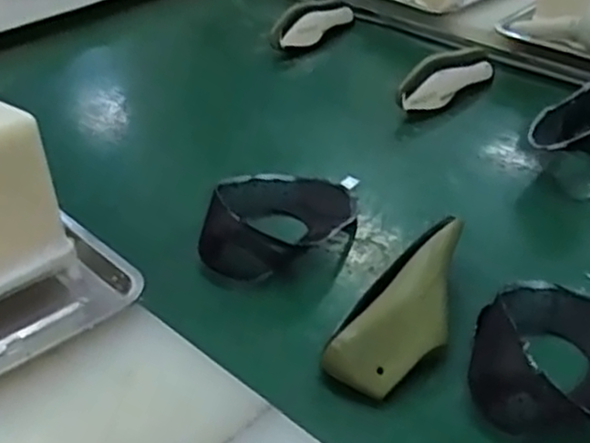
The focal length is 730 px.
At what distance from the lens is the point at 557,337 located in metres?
0.748

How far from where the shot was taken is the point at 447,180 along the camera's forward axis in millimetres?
1011

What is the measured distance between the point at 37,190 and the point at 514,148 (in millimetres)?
680

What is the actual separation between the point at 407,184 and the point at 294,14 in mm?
529

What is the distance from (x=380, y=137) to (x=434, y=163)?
113mm

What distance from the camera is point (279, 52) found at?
134.2 centimetres

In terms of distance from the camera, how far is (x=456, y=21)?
1.363m

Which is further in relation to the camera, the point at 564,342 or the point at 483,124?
the point at 483,124

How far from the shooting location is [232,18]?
5.425ft

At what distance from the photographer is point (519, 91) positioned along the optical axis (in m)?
1.214

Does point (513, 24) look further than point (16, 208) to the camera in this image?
Yes

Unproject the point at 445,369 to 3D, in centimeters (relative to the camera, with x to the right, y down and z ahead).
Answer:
(14.8, 14.6, 72.0)

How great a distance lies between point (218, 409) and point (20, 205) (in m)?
0.281

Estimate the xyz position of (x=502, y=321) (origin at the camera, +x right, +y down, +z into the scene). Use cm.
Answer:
(19.3, 9.4, 68.3)

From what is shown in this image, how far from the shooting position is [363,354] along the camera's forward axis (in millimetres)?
688

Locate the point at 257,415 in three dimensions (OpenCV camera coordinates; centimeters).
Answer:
(-3.2, 16.5, 62.2)

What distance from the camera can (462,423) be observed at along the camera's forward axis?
680mm

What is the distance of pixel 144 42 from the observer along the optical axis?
158.2cm

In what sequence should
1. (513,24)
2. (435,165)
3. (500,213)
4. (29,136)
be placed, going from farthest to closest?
(513,24), (435,165), (500,213), (29,136)

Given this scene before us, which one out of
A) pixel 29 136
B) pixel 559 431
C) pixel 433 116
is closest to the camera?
pixel 559 431

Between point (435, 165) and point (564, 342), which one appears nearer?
point (564, 342)

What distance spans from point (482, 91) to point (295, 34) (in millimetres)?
360

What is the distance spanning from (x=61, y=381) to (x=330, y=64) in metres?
0.871
